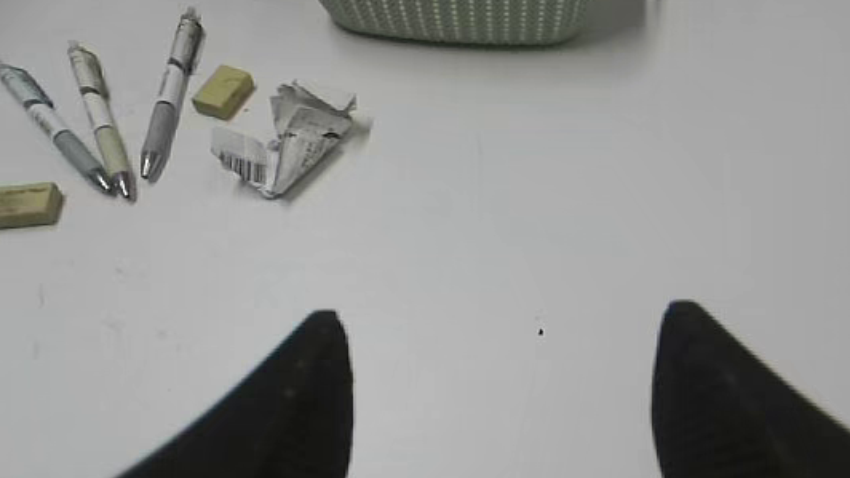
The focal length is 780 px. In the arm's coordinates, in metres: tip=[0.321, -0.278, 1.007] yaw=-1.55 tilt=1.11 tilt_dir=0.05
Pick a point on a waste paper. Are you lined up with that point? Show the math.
Waste paper: at (289, 136)
Spot straight below the gripper: below the picture
Gap right in the picture ≈ -0.125 m
Gap up in the picture ≈ 0.246 m
Picture right, in the arm's axes = (cos(yaw), sin(yaw)) = (cos(-1.55), sin(-1.55)) = (0.021, -1.000)
Picture up, in the arm's axes = (-sin(yaw), cos(yaw)) = (1.000, 0.021)
Move = gap right × picture right + gap up × picture up = -0.125 × (0.021, -1.000) + 0.246 × (1.000, 0.021) = (0.243, 0.130) m
Goal = tip + move = (0.321, -0.278) + (0.243, 0.130) = (0.564, -0.148) m
Length of the move = √(0.243² + 0.130²) = 0.276 m
Lined up (within 0.02 m)? 0.276 ≥ 0.02, so no
